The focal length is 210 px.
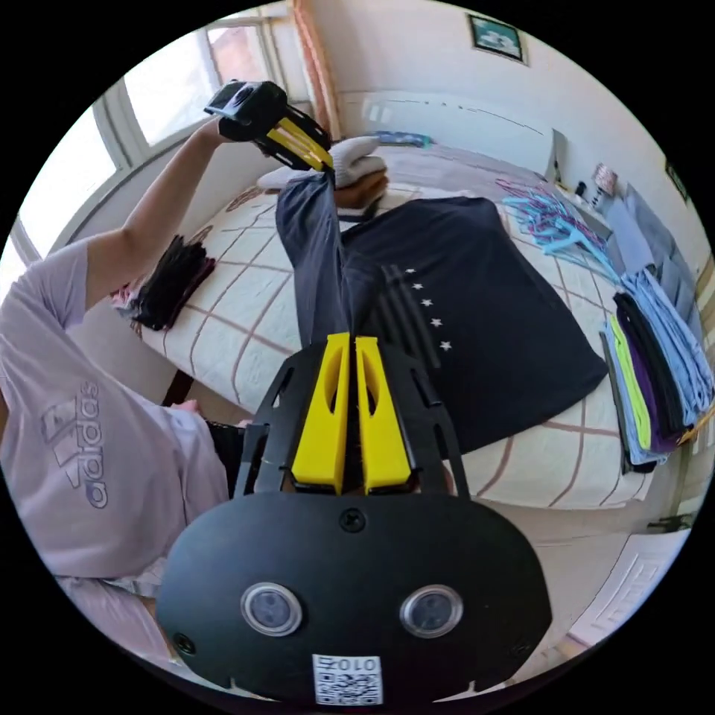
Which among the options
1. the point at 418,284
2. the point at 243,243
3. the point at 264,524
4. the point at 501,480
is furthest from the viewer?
the point at 243,243

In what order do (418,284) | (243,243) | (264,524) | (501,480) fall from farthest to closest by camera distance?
(243,243)
(418,284)
(501,480)
(264,524)

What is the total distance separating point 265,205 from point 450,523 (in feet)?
3.464

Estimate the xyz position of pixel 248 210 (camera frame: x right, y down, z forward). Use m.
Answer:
(-0.492, -0.694, 0.704)

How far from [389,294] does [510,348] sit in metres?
0.258

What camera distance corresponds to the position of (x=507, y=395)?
0.985ft

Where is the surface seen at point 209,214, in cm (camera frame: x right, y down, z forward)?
(-80.5, -81.5, 77.7)

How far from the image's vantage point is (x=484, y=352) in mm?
332

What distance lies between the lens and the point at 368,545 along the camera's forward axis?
4.0 centimetres

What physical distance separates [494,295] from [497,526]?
0.461 m

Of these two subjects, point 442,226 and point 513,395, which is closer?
point 513,395

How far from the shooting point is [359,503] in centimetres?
4.9

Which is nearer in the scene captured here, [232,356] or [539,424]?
[539,424]

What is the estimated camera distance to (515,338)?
1.099 feet

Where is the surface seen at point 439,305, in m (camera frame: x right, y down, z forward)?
(0.155, -0.116, 0.377)

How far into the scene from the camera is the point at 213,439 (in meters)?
0.361

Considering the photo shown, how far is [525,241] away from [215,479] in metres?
1.009

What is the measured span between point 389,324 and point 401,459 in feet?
1.078

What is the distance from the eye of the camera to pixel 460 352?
33.8 centimetres

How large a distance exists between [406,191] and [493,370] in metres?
0.722

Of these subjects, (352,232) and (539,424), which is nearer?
(539,424)

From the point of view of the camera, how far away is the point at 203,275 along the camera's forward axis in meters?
0.529

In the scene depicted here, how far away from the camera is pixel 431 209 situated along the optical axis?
0.448 metres
